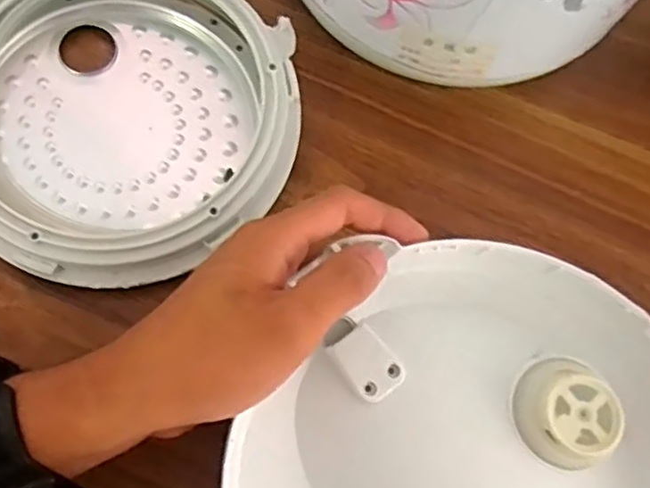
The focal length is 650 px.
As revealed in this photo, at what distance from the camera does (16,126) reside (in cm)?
34.0

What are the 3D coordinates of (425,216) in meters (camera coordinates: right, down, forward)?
(0.053, -0.015, 0.379)

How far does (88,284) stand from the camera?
31.4 centimetres

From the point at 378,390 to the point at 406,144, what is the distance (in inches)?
6.24

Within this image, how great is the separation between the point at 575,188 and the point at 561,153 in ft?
0.071

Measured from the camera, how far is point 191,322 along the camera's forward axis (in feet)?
0.781

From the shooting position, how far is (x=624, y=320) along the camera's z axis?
0.311 meters

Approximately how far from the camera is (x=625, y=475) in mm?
311

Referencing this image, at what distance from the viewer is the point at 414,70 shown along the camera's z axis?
1.205 feet

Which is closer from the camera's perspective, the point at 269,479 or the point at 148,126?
the point at 269,479

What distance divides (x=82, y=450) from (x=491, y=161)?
0.904 ft

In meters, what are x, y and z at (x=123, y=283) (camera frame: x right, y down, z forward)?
(-0.101, 0.020, 0.317)

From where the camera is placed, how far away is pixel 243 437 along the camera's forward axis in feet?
0.900

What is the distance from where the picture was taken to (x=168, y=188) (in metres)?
0.352

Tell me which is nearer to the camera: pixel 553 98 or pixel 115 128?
pixel 115 128

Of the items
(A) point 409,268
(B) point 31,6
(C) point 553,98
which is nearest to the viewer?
(A) point 409,268

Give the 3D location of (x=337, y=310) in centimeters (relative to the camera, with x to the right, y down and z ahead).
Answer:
(0.4, 2.5, 25.4)

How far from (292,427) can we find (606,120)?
268 millimetres

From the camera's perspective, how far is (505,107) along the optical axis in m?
0.409

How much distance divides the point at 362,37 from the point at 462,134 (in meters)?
0.083

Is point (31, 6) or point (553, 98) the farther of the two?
point (553, 98)

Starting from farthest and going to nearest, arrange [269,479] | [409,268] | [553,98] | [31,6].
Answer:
[553,98], [31,6], [409,268], [269,479]

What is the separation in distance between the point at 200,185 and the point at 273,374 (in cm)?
14.8
